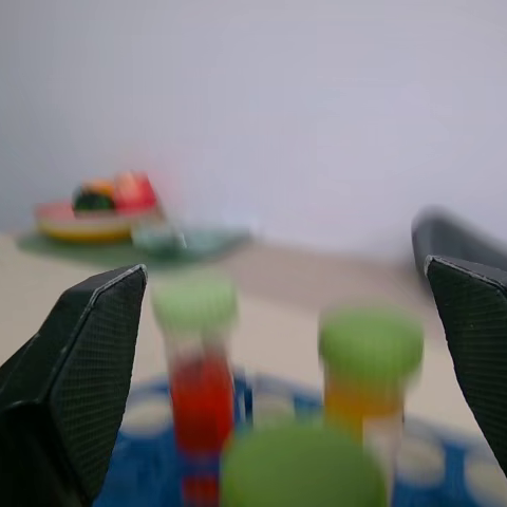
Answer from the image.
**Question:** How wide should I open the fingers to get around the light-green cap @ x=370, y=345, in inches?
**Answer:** 1.2 inches

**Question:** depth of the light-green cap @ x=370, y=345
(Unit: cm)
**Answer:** 12.5 centimetres

